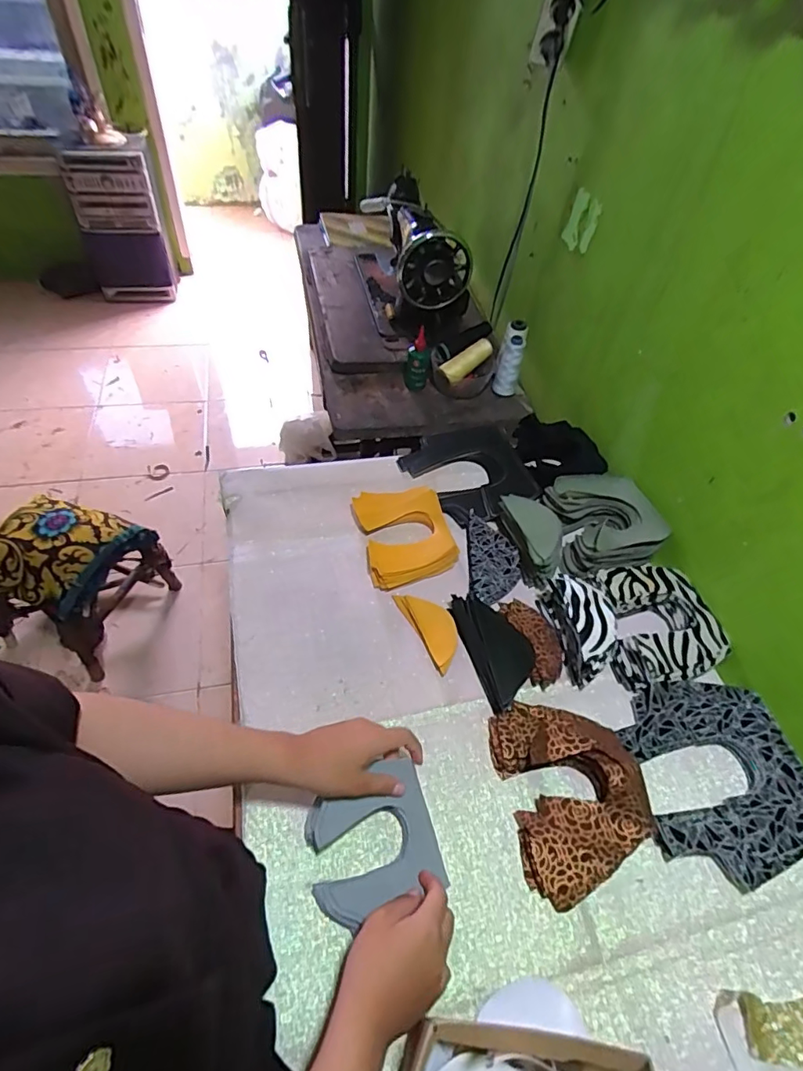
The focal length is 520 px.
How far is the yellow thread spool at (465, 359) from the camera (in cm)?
97.9
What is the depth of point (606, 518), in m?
0.73
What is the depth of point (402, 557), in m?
0.73
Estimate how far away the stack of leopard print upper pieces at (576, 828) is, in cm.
54.5
